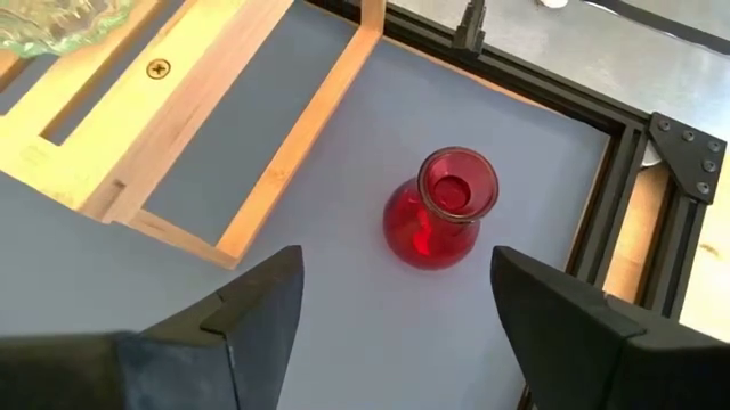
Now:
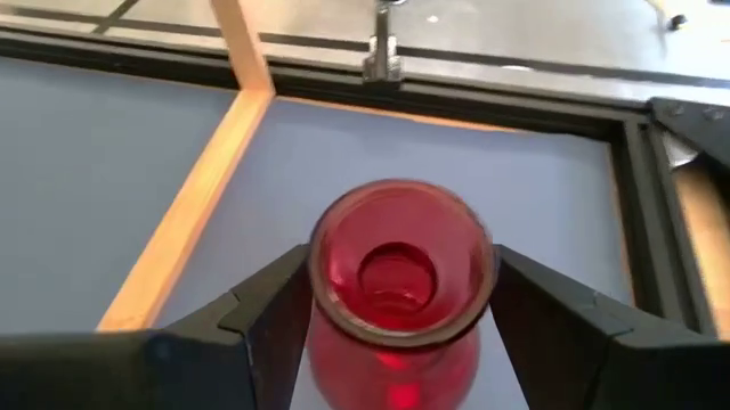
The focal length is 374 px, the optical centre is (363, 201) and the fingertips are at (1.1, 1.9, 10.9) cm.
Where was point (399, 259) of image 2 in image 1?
[456, 184]
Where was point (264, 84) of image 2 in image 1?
[379, 26]
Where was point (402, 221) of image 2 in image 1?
[464, 168]
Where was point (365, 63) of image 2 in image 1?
[457, 29]
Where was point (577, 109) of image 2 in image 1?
[598, 108]
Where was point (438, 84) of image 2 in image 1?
[507, 61]
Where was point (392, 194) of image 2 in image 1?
[465, 156]
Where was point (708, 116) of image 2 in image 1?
[685, 137]
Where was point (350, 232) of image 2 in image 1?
[440, 165]
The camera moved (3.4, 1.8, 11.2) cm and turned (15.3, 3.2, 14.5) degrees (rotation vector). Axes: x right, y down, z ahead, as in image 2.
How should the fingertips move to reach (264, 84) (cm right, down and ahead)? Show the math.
Same point in image 1: (379, 26)
Lens distortion: small
With the camera's turn undone = (379, 26) rotated by (-15.3, -3.2, -14.5) degrees = (329, 139)
Parallax in x = 329 - 264 = 65 px
Pixels from centre = 329 - 363 = -34 px
Depth = (focal length * move right - pixels from centre * move ahead) / parallax = (374 * 3.4 - (-34) * 11.2) / 65 = (1271.6 - (-380.8)) / 65 = 1652.4 / 65 = 25.4 cm
Right of the camera = (x - centre x) * depth / focal length = (264 - 363) * 25.4 / 374 = -6.7 cm
Down from the camera = (y - centre y) * depth / focal length = (84 - 201) * 25.4 / 374 = -7.9 cm
From the fingertips = (right, down, depth) - fingertips = (-6.7, -7.9, 25.4) - (1.1, 1.9, 10.9) = (-7.8, -9.8, 14.5) cm
Between the fingers? no
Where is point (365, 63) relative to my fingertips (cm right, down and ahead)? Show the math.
Same point in image 1: (457, 29)
Lens distortion: small
With the camera's turn undone = (457, 29) rotated by (-15.3, -3.2, -14.5) degrees = (399, 126)
Parallax in y = 126 - 63 = 63 px
Pixels from centre = 126 - 201 = -75 px
Depth = (focal length * move down - pixels from centre * move ahead) / parallax = (374 * 1.8 - (-75) * 11.2) / 63 = (673.2 - (-840)) / 63 = 1513.2 / 63 = 24.0 cm
Right of the camera = (x - centre x) * depth / focal length = (365 - 363) * 24.0 / 374 = 0.1 cm
Down from the camera = (y - centre y) * depth / focal length = (63 - 201) * 24.0 / 374 = -8.9 cm
From the fingertips = (right, down, depth) - fingertips = (0.1, -8.9, 24.0) - (1.1, 1.9, 10.9) = (-1.0, -10.8, 13.1) cm
Between the fingers? no
